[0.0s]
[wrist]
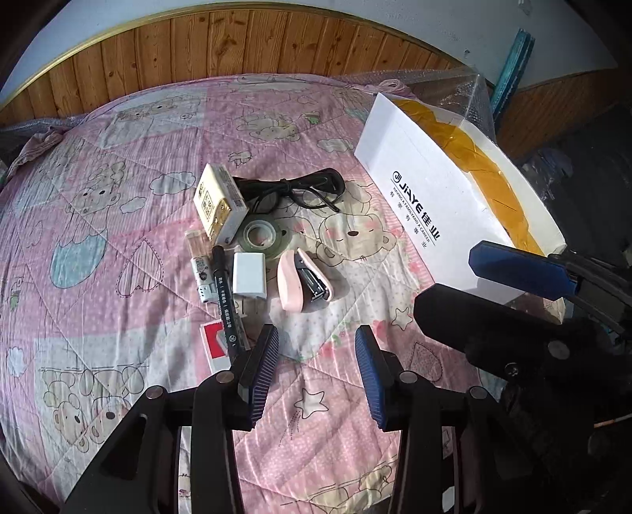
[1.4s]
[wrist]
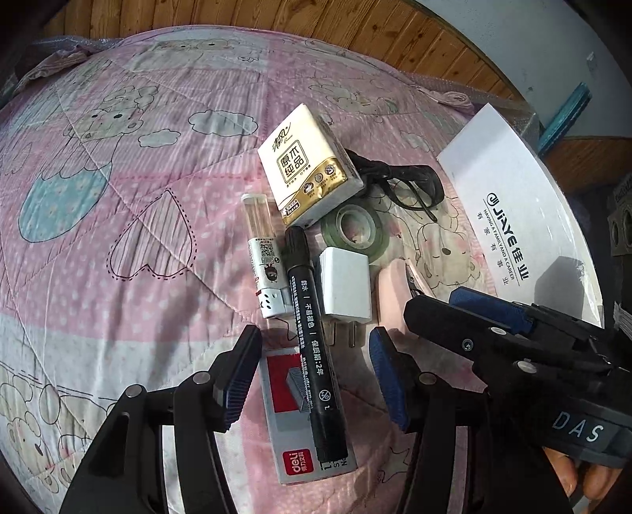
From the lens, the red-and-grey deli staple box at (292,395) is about one hundred eight millimetres away.
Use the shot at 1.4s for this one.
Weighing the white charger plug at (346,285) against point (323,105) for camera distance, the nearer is the white charger plug at (346,285).
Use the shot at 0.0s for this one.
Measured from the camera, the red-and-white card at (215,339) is one hundred ninety-one millimetres away.
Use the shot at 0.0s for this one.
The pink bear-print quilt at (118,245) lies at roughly two hundred twelve millimetres from the camera.
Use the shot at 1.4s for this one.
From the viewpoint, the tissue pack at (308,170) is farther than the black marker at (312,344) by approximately twenty-two millimetres.
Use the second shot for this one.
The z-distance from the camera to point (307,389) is one hundred six millimetres.
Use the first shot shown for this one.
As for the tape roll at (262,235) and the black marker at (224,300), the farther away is the tape roll.
